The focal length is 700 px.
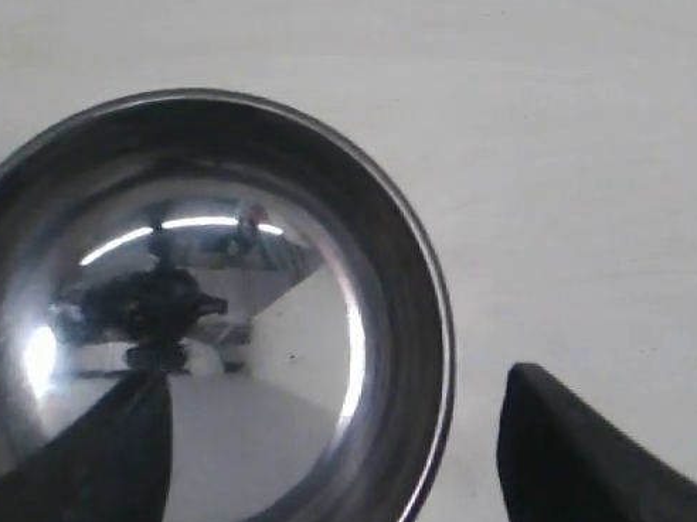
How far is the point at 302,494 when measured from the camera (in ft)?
0.64

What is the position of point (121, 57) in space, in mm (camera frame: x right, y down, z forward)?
(-84, -75, 255)

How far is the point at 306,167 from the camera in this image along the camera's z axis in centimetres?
18.9

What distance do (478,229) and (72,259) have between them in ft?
0.42

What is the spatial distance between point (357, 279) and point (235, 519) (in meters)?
0.08

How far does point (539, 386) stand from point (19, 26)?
24.0 cm

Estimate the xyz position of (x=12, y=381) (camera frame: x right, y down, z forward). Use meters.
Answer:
(-0.091, 0.032, 0.191)

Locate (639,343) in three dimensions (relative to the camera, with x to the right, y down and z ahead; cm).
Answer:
(9.5, 2.7, 23.1)

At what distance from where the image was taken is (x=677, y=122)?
240 mm

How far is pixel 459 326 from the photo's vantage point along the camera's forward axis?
23.4 centimetres

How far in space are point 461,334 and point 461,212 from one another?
0.136 ft

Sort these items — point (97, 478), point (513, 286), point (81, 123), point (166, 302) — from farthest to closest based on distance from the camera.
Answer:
point (513, 286) → point (166, 302) → point (81, 123) → point (97, 478)

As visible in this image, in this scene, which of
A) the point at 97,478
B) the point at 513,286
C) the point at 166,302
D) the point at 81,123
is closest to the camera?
the point at 97,478

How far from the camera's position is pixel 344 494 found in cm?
18.6

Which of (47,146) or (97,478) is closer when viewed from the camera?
(97,478)

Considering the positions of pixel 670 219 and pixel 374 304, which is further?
pixel 670 219

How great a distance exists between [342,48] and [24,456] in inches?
6.52

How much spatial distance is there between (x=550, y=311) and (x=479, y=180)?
0.165ft

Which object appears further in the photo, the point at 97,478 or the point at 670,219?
the point at 670,219

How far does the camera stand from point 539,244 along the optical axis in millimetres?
237

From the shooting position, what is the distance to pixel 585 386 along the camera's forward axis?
0.23 meters

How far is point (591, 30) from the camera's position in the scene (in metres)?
0.25

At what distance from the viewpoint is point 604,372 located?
0.23 m
